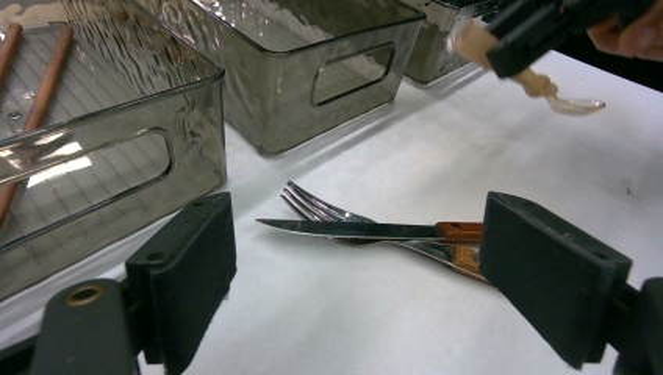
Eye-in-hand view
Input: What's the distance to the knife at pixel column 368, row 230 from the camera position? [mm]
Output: Around 193 millimeters.
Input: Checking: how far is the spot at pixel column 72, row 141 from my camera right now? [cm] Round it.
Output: Around 12 centimeters.
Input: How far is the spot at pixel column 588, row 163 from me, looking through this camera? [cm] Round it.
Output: Around 30 centimeters.
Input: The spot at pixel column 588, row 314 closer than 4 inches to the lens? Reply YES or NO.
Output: YES.
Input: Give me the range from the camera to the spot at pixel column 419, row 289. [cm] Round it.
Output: Around 18 centimeters.
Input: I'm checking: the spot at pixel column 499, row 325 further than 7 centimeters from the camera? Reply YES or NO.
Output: YES.
